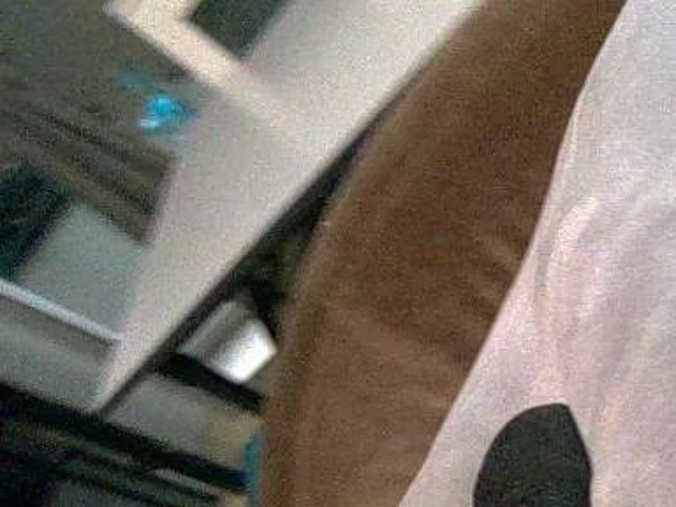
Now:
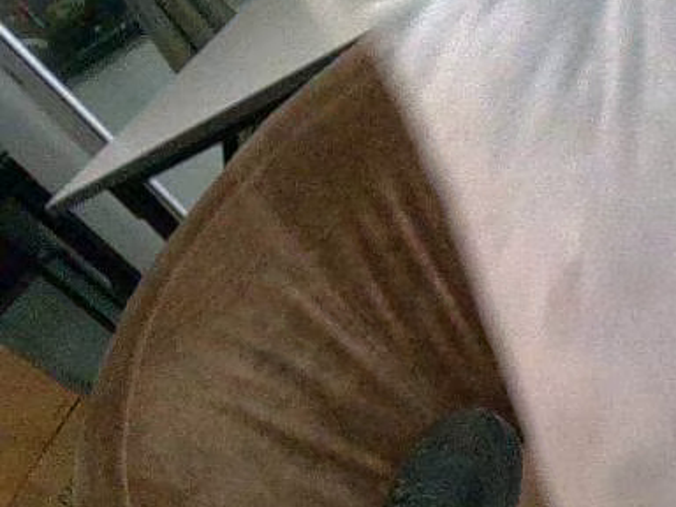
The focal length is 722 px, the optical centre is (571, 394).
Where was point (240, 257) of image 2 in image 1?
[366, 386]
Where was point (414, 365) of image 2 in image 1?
hidden
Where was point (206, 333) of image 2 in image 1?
[366, 481]
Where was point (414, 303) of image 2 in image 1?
hidden
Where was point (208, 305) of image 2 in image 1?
[355, 450]
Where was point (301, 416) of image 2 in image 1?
out of view
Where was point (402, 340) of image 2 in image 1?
hidden
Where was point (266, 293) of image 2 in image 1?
[409, 413]
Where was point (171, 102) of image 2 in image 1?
[174, 255]
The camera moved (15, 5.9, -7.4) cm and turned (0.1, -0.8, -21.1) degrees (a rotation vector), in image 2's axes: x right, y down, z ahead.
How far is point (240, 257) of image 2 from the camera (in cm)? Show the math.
Match in image 1: (366, 386)
Lens distortion: small
Corrected for the turn = (366, 386) rotated by (-0.1, 0.8, 21.1) degrees = (393, 316)
Shift in x = 393 - 240 = 153 px
Pixels from centre = 393 - 571 = -178 px
Depth = (focal length * move right - pixels from centre * move ahead) / shift = (722 * 15 - (-178) * (-7.4)) / 153 = (10830 - 1317.2) / 153 = 9512.8 / 153 = 62.2 cm
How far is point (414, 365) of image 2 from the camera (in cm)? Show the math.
Match in image 1: hidden, so can't triangulate
Depth ~ 65.1 cm
